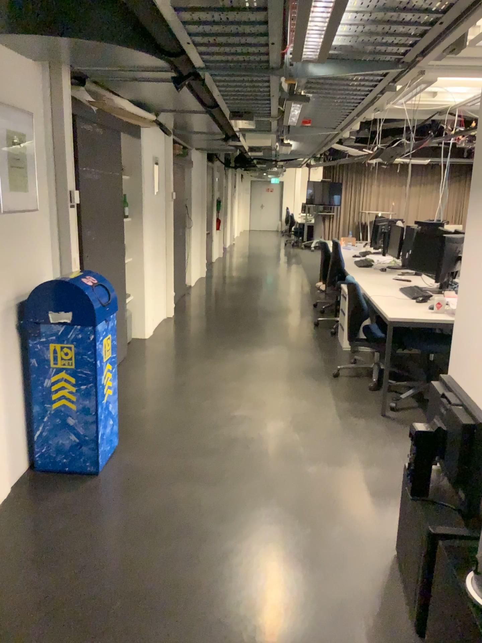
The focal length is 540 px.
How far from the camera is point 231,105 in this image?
11.9 feet

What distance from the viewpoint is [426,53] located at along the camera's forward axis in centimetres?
227

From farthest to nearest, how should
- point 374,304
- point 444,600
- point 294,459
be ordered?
1. point 374,304
2. point 294,459
3. point 444,600

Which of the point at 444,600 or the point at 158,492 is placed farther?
the point at 158,492

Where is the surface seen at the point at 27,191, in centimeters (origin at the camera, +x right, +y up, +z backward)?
(-110, 64, -279)

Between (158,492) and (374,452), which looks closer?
(158,492)

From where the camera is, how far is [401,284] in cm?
470

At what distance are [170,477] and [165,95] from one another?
2.82m

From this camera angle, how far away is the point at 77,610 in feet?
6.51

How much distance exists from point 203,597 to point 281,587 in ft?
1.02

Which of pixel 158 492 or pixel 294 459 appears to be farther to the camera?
pixel 294 459

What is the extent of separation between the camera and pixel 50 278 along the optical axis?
3084 mm

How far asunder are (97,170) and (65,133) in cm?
85

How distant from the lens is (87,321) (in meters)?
2.81

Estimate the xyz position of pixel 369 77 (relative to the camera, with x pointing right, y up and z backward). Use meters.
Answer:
(0.67, 1.22, -2.78)

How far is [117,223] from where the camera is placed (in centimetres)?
440

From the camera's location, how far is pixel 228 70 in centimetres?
255

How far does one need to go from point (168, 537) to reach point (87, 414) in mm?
826

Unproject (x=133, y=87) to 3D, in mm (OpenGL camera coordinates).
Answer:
(-739, 1565, -3703)

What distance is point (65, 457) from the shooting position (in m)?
2.93

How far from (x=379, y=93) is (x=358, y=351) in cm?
245

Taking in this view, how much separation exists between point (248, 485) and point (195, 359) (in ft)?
7.23

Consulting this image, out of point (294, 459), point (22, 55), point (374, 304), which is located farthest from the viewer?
point (374, 304)
